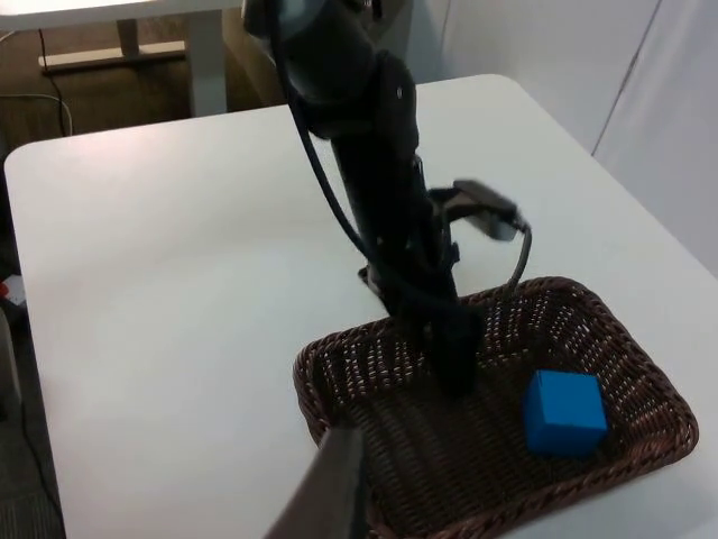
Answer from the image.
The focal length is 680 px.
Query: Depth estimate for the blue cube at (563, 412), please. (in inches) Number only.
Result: 21.5
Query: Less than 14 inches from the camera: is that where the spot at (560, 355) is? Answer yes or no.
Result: No
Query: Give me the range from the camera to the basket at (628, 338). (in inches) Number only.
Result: 23.9
